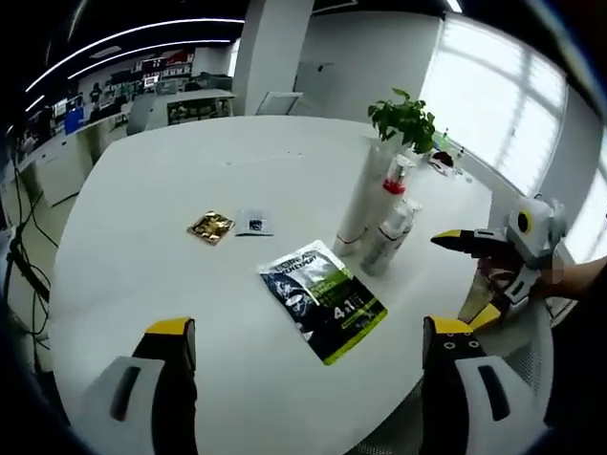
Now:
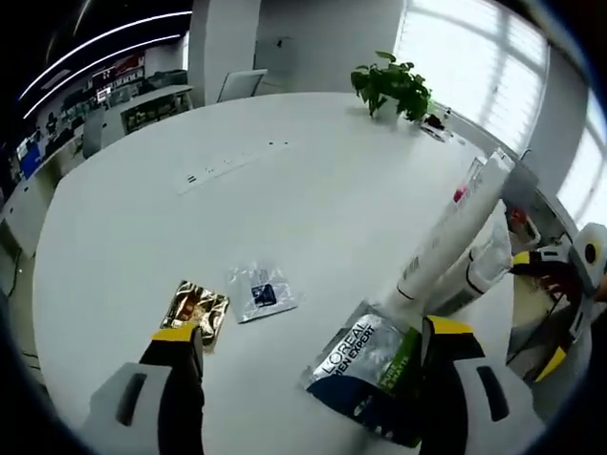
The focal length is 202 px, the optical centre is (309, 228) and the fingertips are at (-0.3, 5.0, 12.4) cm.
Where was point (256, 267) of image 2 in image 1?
[257, 210]
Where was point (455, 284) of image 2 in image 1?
[374, 233]
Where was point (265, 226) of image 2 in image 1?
[269, 194]
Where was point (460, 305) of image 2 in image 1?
[379, 251]
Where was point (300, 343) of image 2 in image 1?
[267, 252]
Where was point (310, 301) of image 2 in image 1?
[281, 234]
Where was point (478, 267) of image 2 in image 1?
[386, 218]
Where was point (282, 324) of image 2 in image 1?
[260, 240]
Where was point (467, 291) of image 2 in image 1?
[381, 237]
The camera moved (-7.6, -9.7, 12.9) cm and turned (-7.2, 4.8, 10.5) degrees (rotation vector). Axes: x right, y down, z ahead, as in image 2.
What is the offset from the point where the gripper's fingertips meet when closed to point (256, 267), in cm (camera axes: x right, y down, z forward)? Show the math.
Same point in image 1: (257, 210)
Lens distortion: small
With the camera's turn undone = (257, 210) rotated by (7.2, -4.8, -10.5) degrees = (233, 195)
Disparity in y = 195 − 267 = -72 px
Pixels from centre = 195 − 228 = -33 px
Depth = (focal length × move down − pixels from centre × move ahead) ÷ disparity = (202 × (-9.7) − (-33) × 12.9) ÷ (-72) = (-1959.4 − (-425.7)) ÷ (-72) = -1533.7 ÷ (-72) = 21.3 cm
Right of the camera ≈ -5.8 cm
Down from the camera ≈ 4.2 cm
From the fingertips = (right, down, depth) − fingertips = (-5.8, 4.2, 21.3) − (-0.3, 5.0, 12.4) = (-5.5, -0.8, 8.9) cm
If I closed now, would that point be between the fingertips? no
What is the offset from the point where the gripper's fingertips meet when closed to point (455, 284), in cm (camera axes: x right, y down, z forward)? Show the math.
Same point in image 1: (374, 233)
Lens distortion: too large to triangulate
Depth by eye ≈ 15.4 cm
Right of the camera ≈ 14.3 cm
Down from the camera ≈ 5.5 cm
From the fingertips = (right, down, depth) − fingertips = (14.3, 5.5, 15.4) − (-0.3, 5.0, 12.4) = (14.6, 0.5, 3.0) cm
If I closed now, would that point be between the fingertips? no
